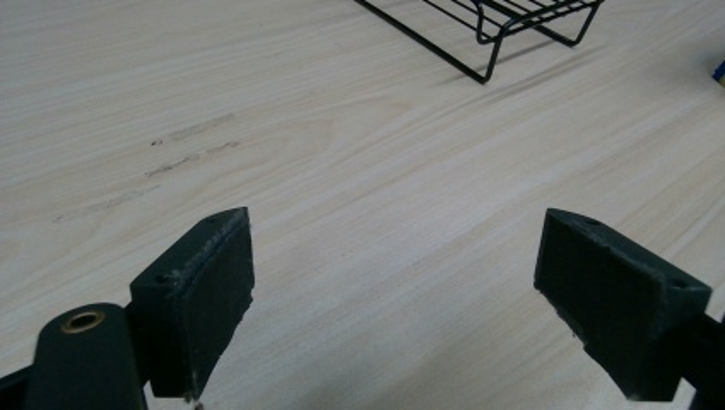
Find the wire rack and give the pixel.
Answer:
(496, 26)

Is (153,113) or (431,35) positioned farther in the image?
(431,35)

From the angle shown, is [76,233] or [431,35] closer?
[76,233]

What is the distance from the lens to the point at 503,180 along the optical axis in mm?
207

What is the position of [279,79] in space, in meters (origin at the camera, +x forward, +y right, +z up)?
(0.263, -0.058, 0.089)

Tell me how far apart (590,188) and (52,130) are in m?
0.317

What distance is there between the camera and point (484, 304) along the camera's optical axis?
0.523 ft

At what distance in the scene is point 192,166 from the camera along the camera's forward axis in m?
0.207

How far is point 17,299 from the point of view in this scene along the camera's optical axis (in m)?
0.155

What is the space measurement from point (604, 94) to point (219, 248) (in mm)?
289

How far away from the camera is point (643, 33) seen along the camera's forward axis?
1.069 feet

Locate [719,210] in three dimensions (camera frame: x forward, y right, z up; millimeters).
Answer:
(196, 191, -4)

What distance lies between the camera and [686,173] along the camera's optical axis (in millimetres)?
214

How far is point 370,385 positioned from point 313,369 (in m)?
0.022

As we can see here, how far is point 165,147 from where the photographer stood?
216mm

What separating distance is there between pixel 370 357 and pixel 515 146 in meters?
0.155

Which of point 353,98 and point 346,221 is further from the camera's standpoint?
point 353,98

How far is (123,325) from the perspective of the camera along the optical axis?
0.061m
